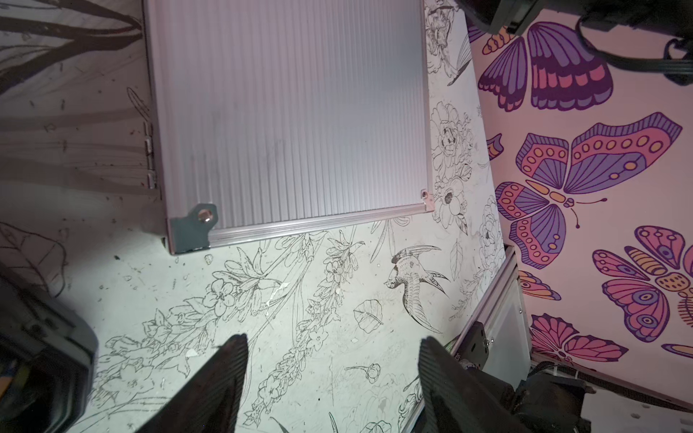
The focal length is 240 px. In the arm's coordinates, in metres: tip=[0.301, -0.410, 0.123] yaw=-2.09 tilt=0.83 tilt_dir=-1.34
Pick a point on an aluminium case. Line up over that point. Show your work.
Aluminium case: at (288, 112)
Where the gripper would land: (244, 291)
Offset right in the image ~ 0.001 m
Offset up in the image ~ 0.103 m
Image right, in the arm's axes = (cos(yaw), sin(yaw)) = (cos(-2.09), sin(-2.09)) = (-0.496, -0.868)
Image up, in the arm's axes = (-sin(yaw), cos(yaw)) = (0.868, -0.496)
Move = offset right * image right + offset up * image up = 0.001 * (-0.496, -0.868) + 0.103 * (0.868, -0.496) = (0.089, -0.052) m
Target = tip + move = (0.301, -0.410) + (0.089, -0.052) = (0.390, -0.462) m
Length of the move = sqrt(0.089**2 + (-0.052)**2) = 0.103 m
Lined up already (within 0.02 m)? 0.103 >= 0.02, so no
